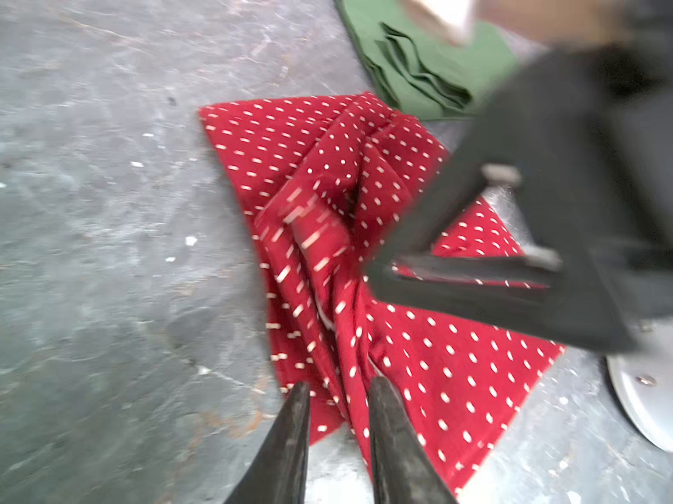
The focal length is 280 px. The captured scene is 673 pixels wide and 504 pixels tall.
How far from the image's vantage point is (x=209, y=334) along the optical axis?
17.5cm

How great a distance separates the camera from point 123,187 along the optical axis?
0.20 metres

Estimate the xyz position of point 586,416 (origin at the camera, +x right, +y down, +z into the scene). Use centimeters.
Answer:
(19.1, 11.7, 21.7)

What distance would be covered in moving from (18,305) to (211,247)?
0.10m

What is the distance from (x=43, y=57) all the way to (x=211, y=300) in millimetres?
238

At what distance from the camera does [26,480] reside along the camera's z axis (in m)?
0.13

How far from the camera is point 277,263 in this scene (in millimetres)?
169

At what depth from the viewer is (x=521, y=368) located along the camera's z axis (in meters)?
0.19

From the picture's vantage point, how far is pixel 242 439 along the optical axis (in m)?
0.16

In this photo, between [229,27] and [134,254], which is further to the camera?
[229,27]

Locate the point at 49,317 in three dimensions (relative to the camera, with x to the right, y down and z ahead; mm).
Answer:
(-158, 34, 159)

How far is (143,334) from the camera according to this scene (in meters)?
0.17

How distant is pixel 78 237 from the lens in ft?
0.59

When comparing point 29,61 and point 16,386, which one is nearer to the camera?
point 16,386

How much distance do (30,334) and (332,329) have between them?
0.16 metres

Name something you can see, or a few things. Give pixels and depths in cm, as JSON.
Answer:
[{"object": "red dotted skirt", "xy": [441, 358], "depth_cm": 18.0}]

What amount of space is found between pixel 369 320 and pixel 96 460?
151 millimetres

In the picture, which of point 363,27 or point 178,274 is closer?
point 178,274
